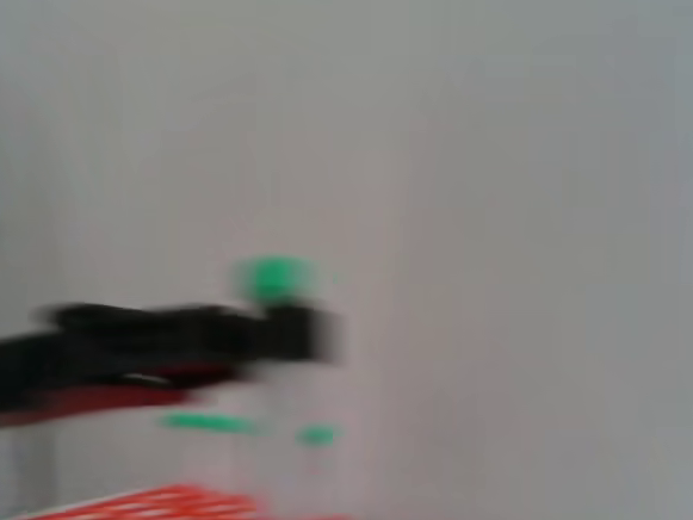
[request] Of the spot at pixel (x=359, y=512) and the rack near (x=155, y=517), which sits deeper in the scene?
[reply] The spot at pixel (x=359, y=512), by depth.
[request] Range to the spot at pixel (x=181, y=134)? Roughly is fine.
[reply] Estimated at 870 millimeters.
[request] What distance is the spot at pixel (x=496, y=65) from the camera at? Roughly is fine.
[reply] It's roughly 592 millimeters from the lens.
[request] Need the camera-distance difference: the spot at pixel (x=137, y=94) minus the spot at pixel (x=546, y=241). Roughly is fine.
[reply] It's 371 millimeters deeper.
[request] I'd like the distance from the camera to the spot at pixel (x=303, y=127). Roughly is fine.
[reply] Depth: 740 millimeters.
[request] What's the range from the camera to the spot at pixel (x=249, y=249)? Roughly is fine.
[reply] The depth is 784 millimeters.
